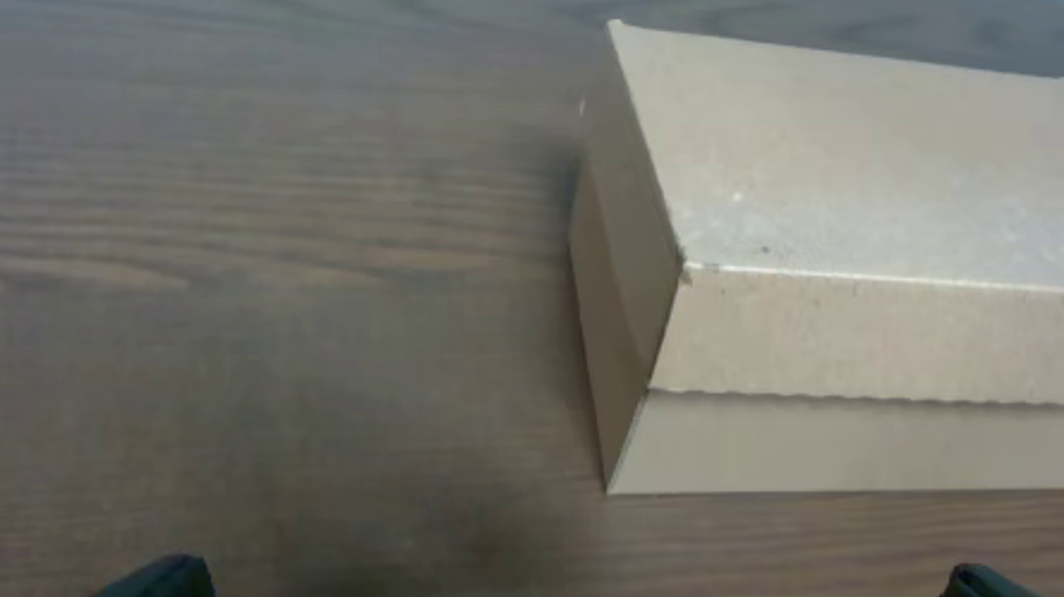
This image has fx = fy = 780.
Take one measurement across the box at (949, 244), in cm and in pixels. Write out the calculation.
Physical size ≈ 15.4 cm
Opposite edges: (947, 69), (952, 489)
Size in the image = √((952 − 947)² + (489 − 69)²) = 420 px
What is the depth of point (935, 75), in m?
0.29
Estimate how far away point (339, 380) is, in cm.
27.6
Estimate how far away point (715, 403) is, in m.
0.23
